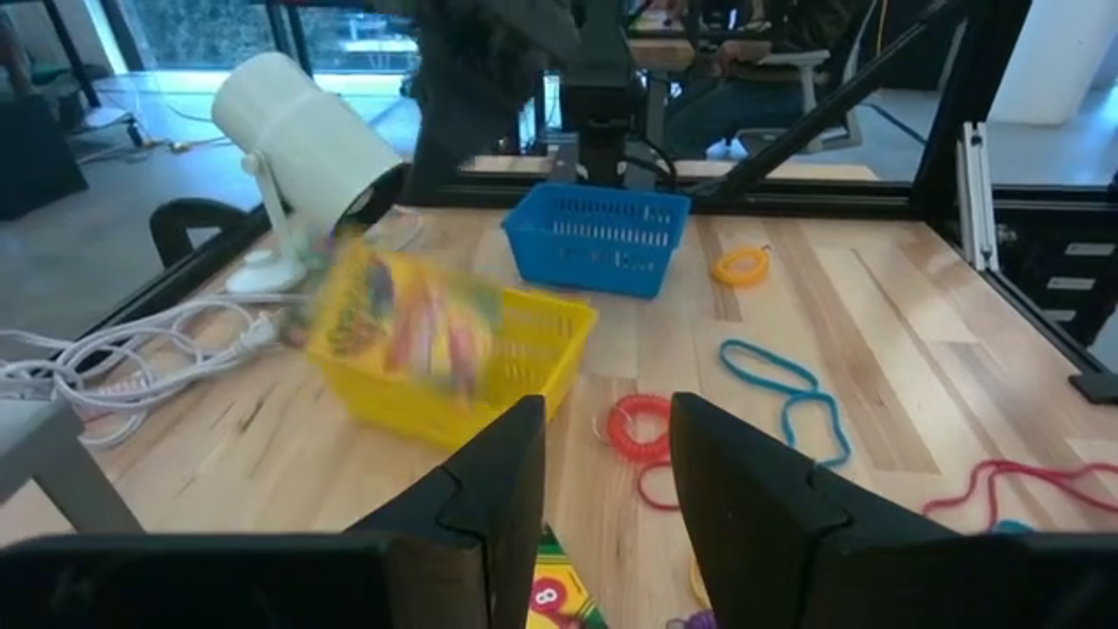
Find the distance between the blue bin @ (x=572, y=236) and the camera. Round it. Tell me briefly.
The blue bin @ (x=572, y=236) lies at roughly 19 inches from the camera.
Give me the width of the blue bin @ (x=572, y=236), please. Round it. Tell me briefly.
Measured across, the blue bin @ (x=572, y=236) comes to 6 inches.
Need depth of the yellow bin @ (x=545, y=329) from the camera. Round it. Tell me briefly.
The camera is separated from the yellow bin @ (x=545, y=329) by 15 inches.
